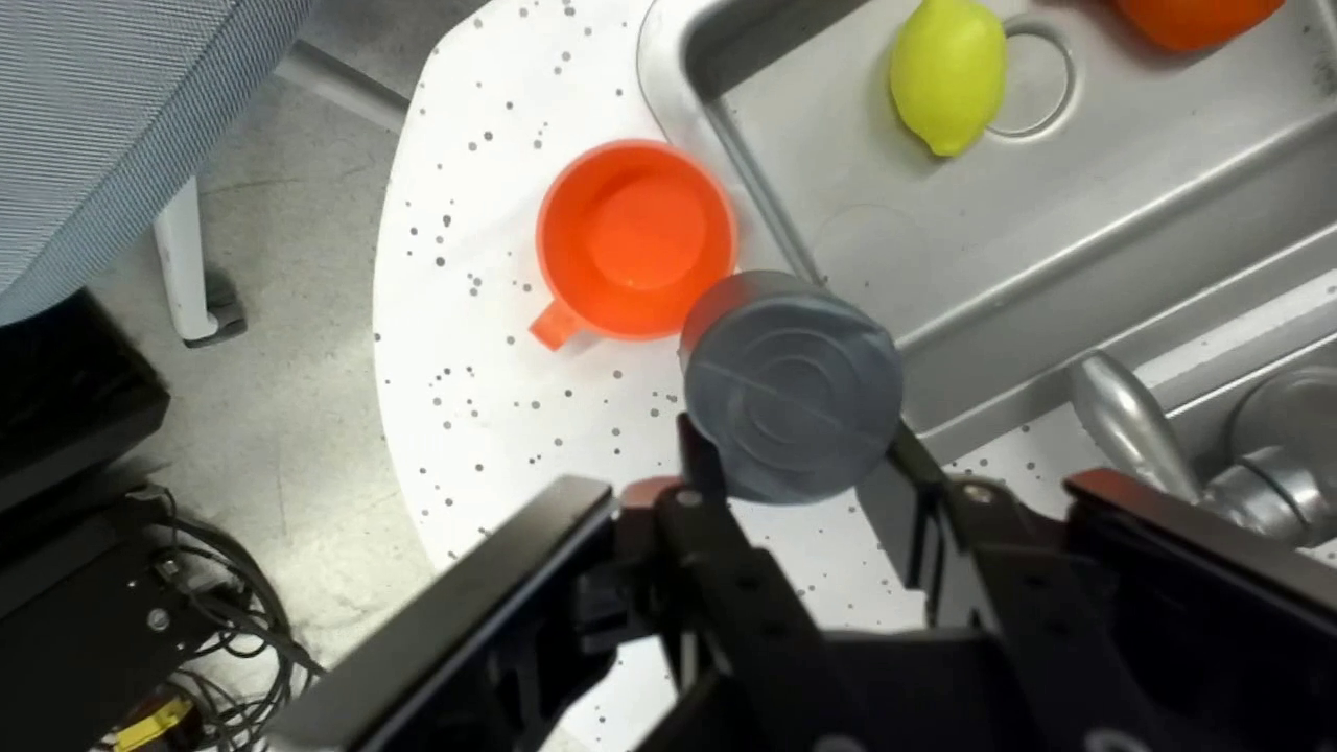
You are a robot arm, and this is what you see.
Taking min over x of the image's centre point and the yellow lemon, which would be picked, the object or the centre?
the centre
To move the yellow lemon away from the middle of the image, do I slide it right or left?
right
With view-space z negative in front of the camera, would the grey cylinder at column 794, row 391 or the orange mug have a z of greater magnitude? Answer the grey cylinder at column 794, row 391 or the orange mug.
the orange mug
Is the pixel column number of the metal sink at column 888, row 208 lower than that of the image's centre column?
no
